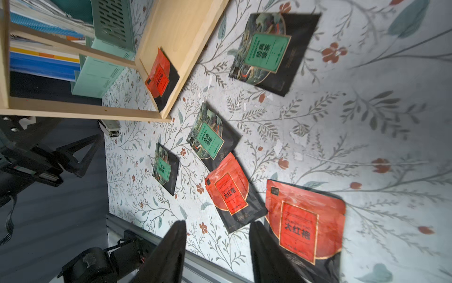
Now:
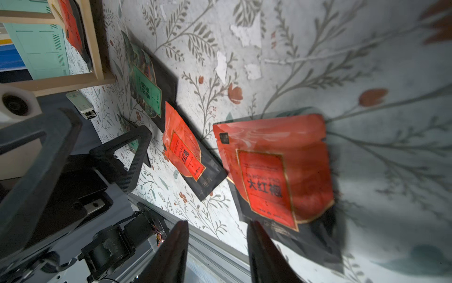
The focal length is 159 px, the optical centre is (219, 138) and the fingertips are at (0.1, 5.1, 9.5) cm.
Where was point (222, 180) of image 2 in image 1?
[260, 217]
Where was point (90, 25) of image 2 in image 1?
[180, 88]
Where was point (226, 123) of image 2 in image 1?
[280, 183]
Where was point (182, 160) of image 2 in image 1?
[224, 196]
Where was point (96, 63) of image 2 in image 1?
[168, 108]
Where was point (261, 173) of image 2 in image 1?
[298, 221]
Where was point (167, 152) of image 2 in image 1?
[209, 187]
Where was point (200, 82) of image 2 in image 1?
[259, 150]
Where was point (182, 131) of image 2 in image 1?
[236, 175]
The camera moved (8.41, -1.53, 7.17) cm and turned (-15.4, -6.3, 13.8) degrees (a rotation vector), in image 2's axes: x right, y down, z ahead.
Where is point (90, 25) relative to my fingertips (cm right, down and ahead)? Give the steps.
In image 1: (180, 88)
Lens distortion: small
Corrected for the turn = (180, 88) rotated by (15.4, 6.3, -13.8) degrees = (177, 48)
Shift in x = 177 - 90 = 87 px
Pixels from centre = 177 - 219 = -42 px
Depth = (focal length * move right - pixels from centre * move ahead) / shift = (159 * 8.41 - (-42) * 7.17) / 87 = (1337.19 - (-301.14)) / 87 = 1638.33 / 87 = 18.8 cm
Right of the camera ≈ -15.2 cm
Down from the camera ≈ -12.5 cm
From the fingertips = (right, down, depth) - fingertips = (-15.2, -12.5, 18.8) - (0.1, 5.1, 9.5) = (-15.3, -17.6, 9.3) cm
If I closed now, would that point be between the fingertips? no
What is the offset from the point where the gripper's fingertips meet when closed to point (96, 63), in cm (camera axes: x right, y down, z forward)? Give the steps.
In image 1: (168, 108)
Lens distortion: small
Corrected for the turn = (168, 108) rotated by (15.4, 6.3, -13.8) degrees = (172, 75)
Shift in x = 172 - 96 = 76 px
Pixels from centre = 172 - 219 = -47 px
Depth = (focal length * move right - pixels from centre * move ahead) / shift = (159 * 8.41 - (-47) * 7.17) / 76 = (1337.19 - (-336.99)) / 76 = 1674.18 / 76 = 22.0 cm
Right of the camera ≈ -17.0 cm
Down from the camera ≈ -9.8 cm
From the fingertips = (right, down, depth) - fingertips = (-17.0, -9.8, 22.0) - (0.1, 5.1, 9.5) = (-17.1, -14.9, 12.5) cm
If I closed now, would that point be between the fingertips? no
